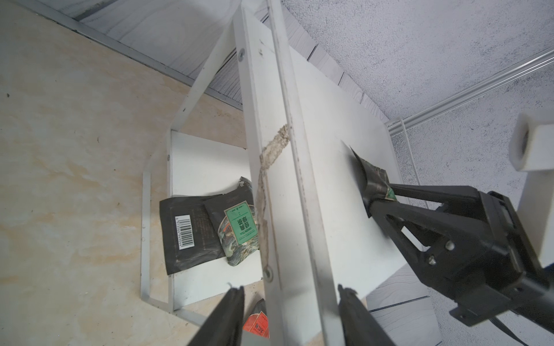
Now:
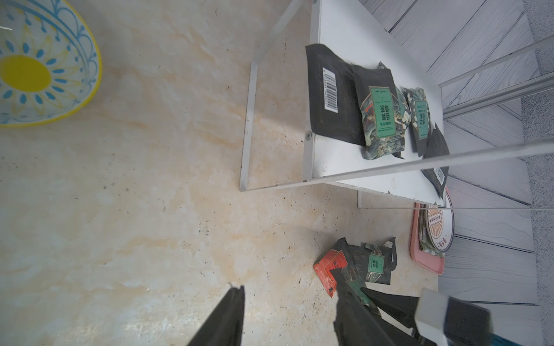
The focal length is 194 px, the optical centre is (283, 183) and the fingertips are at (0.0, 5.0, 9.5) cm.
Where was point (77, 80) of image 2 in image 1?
out of view
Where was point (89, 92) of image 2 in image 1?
out of view
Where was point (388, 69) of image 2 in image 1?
[245, 184]
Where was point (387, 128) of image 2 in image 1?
[247, 234]
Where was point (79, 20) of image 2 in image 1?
out of view
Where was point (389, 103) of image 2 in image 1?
[247, 213]
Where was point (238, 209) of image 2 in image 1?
[141, 318]
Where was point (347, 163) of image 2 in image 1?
[212, 279]
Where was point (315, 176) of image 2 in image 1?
[176, 308]
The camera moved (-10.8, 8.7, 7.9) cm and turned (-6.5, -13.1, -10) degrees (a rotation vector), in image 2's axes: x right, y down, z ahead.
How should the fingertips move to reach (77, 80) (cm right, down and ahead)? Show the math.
In image 1: out of view, so can't triangulate
Estimated depth ≈ 19.1 cm
Right of the camera ≈ -20.3 cm
Down from the camera ≈ -9.5 cm
From the fingertips = (right, down, depth) - fingertips = (-20.3, -9.5, 19.1) - (0.0, 5.0, 9.5) = (-20.3, -14.5, 9.6) cm
Between the fingers? no
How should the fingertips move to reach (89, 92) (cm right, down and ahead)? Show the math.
In image 1: out of view, so can't triangulate
Estimated depth ≈ 16.7 cm
Right of the camera ≈ -16.8 cm
Down from the camera ≈ -7.3 cm
From the fingertips = (right, down, depth) - fingertips = (-16.8, -7.3, 16.7) - (0.0, 5.0, 9.5) = (-16.8, -12.3, 7.2) cm
Between the fingers? no
